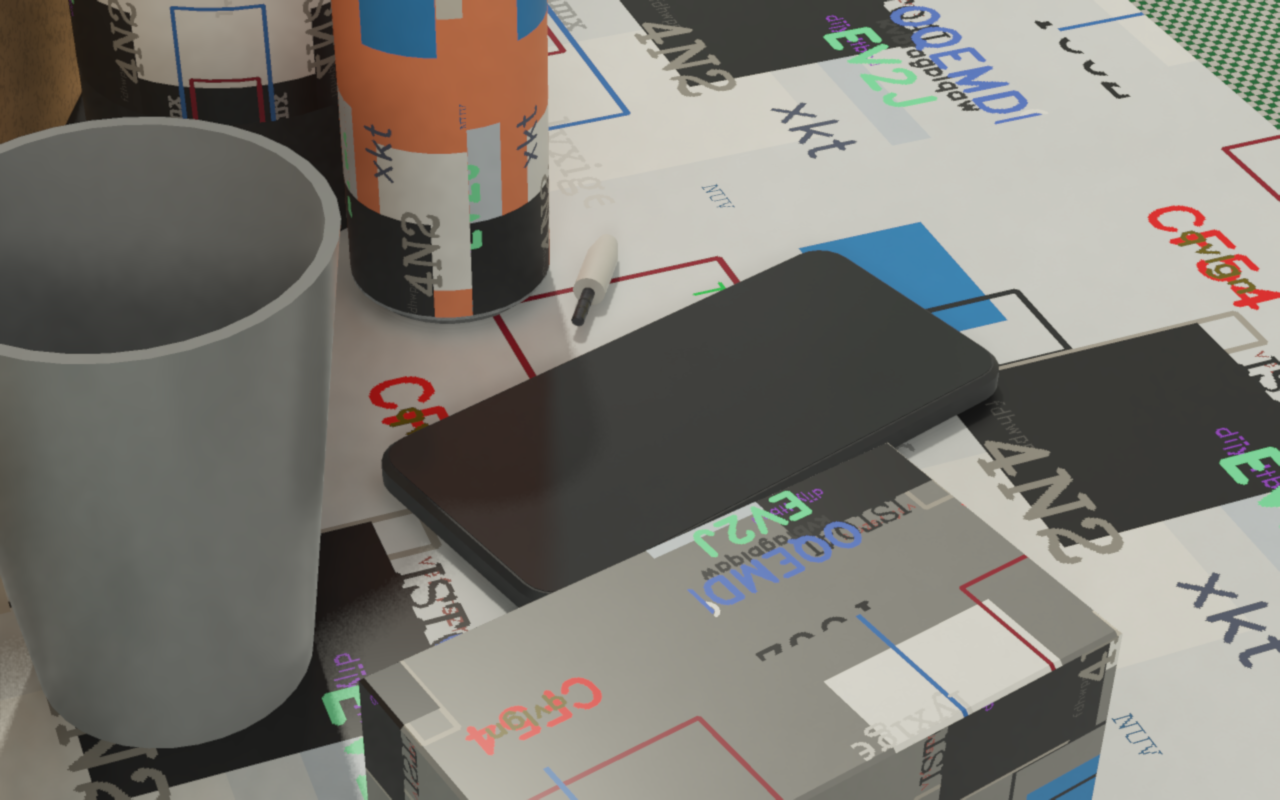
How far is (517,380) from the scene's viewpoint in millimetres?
609

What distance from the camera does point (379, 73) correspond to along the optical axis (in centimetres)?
58.2

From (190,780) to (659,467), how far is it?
0.445 ft

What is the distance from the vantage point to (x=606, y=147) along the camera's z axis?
0.699m

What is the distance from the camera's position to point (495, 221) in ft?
1.997

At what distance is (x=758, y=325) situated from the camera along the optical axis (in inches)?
24.24

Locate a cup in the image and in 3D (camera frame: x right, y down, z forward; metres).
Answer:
[166, 442], at (-0.088, 0.008, 0.446)

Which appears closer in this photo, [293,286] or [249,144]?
[293,286]

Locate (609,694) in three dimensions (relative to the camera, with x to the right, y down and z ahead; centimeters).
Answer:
(-0.5, 5.1, 41.6)

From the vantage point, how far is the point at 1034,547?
22.10 inches

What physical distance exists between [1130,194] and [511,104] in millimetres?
193

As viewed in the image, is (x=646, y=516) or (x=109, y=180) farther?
(x=646, y=516)

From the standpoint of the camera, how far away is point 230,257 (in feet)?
1.661

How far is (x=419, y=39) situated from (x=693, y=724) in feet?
0.732

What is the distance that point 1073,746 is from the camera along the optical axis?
44.2cm

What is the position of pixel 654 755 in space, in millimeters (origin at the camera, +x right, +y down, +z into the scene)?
(2, 60, 405)

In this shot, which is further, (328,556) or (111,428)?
(328,556)

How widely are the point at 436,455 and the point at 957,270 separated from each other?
0.163 metres
